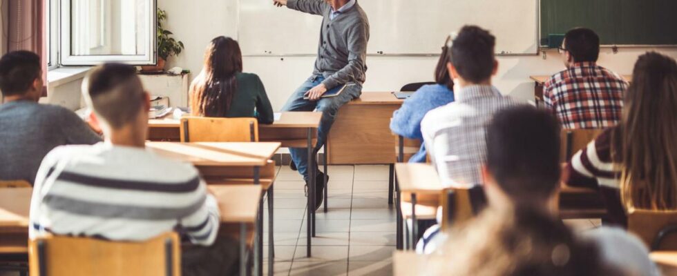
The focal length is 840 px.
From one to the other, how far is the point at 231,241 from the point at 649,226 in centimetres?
133

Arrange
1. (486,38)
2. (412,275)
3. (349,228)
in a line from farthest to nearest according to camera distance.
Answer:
(349,228)
(486,38)
(412,275)

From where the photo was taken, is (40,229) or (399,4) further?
(399,4)

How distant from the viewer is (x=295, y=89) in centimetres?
743

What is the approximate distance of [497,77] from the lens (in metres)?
7.36

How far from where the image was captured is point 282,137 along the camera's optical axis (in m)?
4.87

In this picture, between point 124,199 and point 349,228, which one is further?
point 349,228

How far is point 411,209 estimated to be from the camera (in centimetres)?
330

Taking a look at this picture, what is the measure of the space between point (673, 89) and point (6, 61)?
254cm

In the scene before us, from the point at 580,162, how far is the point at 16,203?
2.01 metres

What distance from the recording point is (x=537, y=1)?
7.25m

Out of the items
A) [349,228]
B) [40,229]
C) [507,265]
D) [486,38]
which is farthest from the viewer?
[349,228]

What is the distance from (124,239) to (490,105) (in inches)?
53.5

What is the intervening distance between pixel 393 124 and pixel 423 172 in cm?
76

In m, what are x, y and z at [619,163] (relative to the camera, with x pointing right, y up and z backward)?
(0.96, -0.09, -2.88)

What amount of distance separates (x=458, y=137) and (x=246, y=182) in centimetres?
136

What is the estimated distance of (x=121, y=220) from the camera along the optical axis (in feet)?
7.50

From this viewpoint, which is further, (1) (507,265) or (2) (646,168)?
(2) (646,168)

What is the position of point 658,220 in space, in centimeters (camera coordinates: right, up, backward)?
(100, -26, -264)

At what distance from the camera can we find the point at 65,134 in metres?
3.28

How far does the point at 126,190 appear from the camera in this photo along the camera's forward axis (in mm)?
2262

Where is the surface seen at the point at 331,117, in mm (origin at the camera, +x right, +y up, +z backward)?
(-47, 131, -5418)

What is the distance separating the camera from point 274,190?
6.21 m
